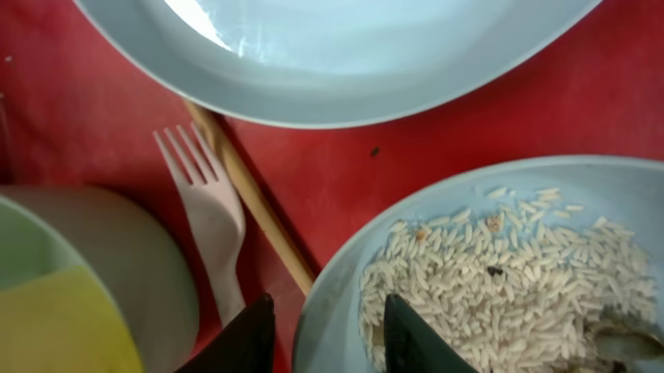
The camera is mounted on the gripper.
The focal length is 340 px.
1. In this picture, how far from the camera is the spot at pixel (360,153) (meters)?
0.119 m
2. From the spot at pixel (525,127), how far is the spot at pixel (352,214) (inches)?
2.5 in
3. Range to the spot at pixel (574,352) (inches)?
4.2 in
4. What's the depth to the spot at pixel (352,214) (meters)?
0.125 m
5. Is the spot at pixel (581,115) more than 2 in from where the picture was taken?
yes
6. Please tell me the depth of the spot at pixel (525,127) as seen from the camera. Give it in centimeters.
10.5 cm
